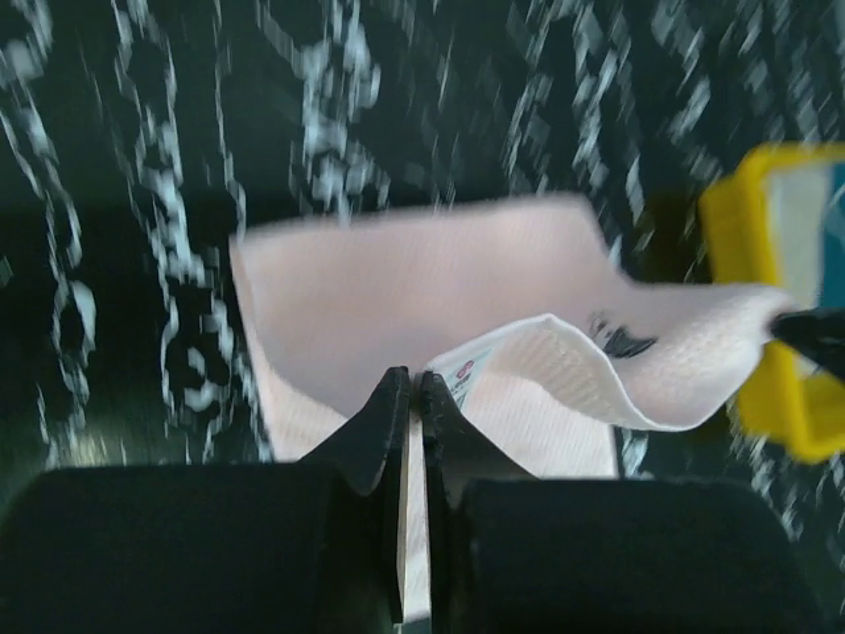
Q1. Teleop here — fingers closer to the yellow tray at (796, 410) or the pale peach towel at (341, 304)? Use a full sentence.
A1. Between the yellow tray at (796, 410) and the pale peach towel at (341, 304), the closer to the fingers is the pale peach towel.

